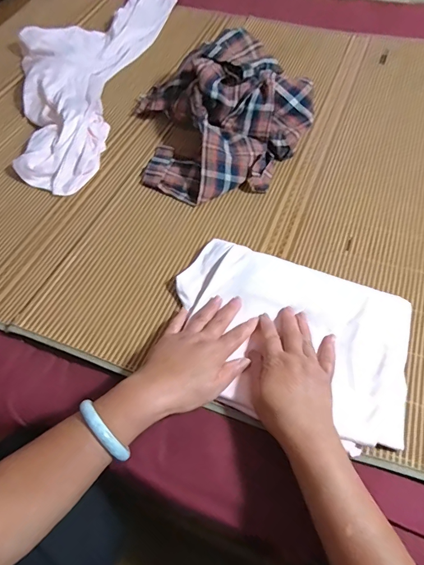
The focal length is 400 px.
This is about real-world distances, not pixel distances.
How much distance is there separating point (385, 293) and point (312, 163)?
29.9 centimetres

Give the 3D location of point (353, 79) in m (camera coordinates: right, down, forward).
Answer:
(0.306, -0.435, 0.895)

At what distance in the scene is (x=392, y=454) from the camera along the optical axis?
16.51 inches

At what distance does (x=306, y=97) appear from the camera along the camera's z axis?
0.700 metres

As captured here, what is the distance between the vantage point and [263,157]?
68.4 cm

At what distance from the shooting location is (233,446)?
44.5 cm

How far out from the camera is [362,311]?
50.9cm

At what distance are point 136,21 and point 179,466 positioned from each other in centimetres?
99.2

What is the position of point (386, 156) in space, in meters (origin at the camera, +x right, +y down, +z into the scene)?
(0.319, -0.229, 0.750)

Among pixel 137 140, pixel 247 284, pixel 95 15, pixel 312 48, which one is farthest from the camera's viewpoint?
pixel 95 15

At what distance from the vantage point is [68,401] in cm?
47.3

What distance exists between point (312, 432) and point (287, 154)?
0.503 meters

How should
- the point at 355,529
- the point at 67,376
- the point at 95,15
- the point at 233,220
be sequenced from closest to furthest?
the point at 355,529 → the point at 67,376 → the point at 233,220 → the point at 95,15

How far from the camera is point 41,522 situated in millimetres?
349

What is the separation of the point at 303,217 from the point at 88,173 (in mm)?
370

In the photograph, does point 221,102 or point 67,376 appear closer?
point 67,376

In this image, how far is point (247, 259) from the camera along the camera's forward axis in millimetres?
562

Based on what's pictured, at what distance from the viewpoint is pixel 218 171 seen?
658 millimetres

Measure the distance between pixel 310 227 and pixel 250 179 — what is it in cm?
13.2

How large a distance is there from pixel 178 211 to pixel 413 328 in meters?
0.392

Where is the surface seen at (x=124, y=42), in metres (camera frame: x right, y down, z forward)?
(-0.200, -0.544, 0.944)

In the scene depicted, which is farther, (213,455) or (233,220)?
(233,220)

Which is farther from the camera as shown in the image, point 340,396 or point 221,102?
point 221,102
